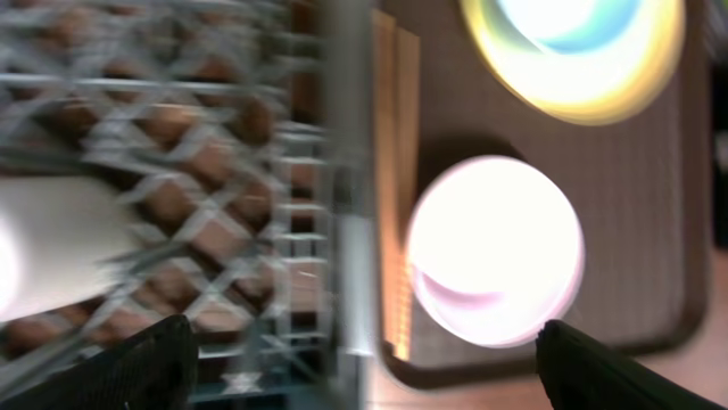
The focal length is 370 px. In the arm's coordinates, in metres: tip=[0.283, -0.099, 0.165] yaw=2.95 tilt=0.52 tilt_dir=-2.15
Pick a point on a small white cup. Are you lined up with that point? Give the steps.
Small white cup: at (64, 220)
Where the gripper would land: (315, 258)
Offset right in the image ~ -0.123 m
Offset up in the image ~ 0.026 m
Image right, in the arm's axes = (cos(yaw), sin(yaw)) = (cos(2.95), sin(2.95)) = (-0.982, 0.190)
Image up, in the arm's axes = (-sin(yaw), cos(yaw)) = (-0.190, -0.982)
Move = offset right * image right + offset up * image up = -0.123 * (-0.982, 0.190) + 0.026 * (-0.190, -0.982) = (0.116, -0.049) m
New position = tip + move = (0.283, -0.099) + (0.116, -0.049) = (0.399, -0.148) m
Length of the move = sqrt(0.116**2 + (-0.049)**2) = 0.126 m
Lined up (within 0.02 m)? 0.126 >= 0.02, so no
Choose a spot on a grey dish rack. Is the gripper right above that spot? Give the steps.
Grey dish rack: at (109, 57)
Where the gripper would land: (315, 258)
Offset right in the image ~ -0.130 m
Offset up in the image ~ 0.125 m
Image right, in the arm's axes = (cos(yaw), sin(yaw)) = (cos(2.95), sin(2.95)) = (-0.982, 0.190)
Image up, in the arm's axes = (-sin(yaw), cos(yaw)) = (-0.190, -0.982)
Move = offset right * image right + offset up * image up = -0.130 * (-0.982, 0.190) + 0.125 * (-0.190, -0.982) = (0.104, -0.147) m
New position = tip + move = (0.283, -0.099) + (0.104, -0.147) = (0.387, -0.246) m
Length of the move = sqrt(0.104**2 + (-0.147)**2) = 0.180 m
Lined up (within 0.02 m)? 0.180 >= 0.02, so no
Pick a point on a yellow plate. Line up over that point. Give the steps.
Yellow plate: at (593, 87)
Where the gripper would land: (315, 258)
Offset right in the image ~ 0.225 m
Offset up in the image ~ 0.137 m
Image right, in the arm's axes = (cos(yaw), sin(yaw)) = (cos(2.95), sin(2.95)) = (-0.982, 0.190)
Image up, in the arm's axes = (-sin(yaw), cos(yaw)) = (-0.190, -0.982)
Move = offset right * image right + offset up * image up = 0.225 * (-0.982, 0.190) + 0.137 * (-0.190, -0.982) = (-0.247, -0.092) m
New position = tip + move = (0.283, -0.099) + (-0.247, -0.092) = (0.036, -0.191) m
Length of the move = sqrt((-0.247)**2 + (-0.092)**2) = 0.264 m
Lined up already (within 0.02 m)? 0.264 >= 0.02, so no
